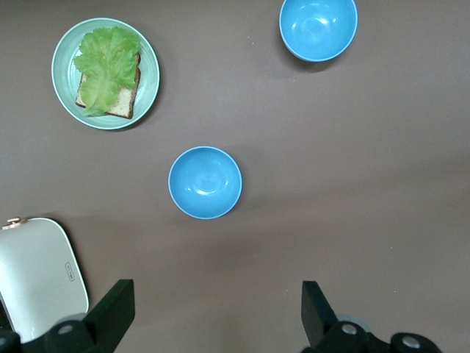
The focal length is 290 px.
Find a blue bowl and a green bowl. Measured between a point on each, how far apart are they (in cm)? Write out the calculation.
Blue bowl: at (204, 178), depth ≈ 56.6 cm
Green bowl: at (66, 75), depth ≈ 54.6 cm
Offset in the image plane ≈ 33.2 cm
Depth offset = 56.6 − 54.6 = 2.0 cm
Straight-line distance = √(offset in the image plane² + depth offset²) = √(33.2² + 2.0²) = 33.3 cm
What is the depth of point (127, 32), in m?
0.53
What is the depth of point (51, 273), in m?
0.51
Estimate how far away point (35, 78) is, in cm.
55.7
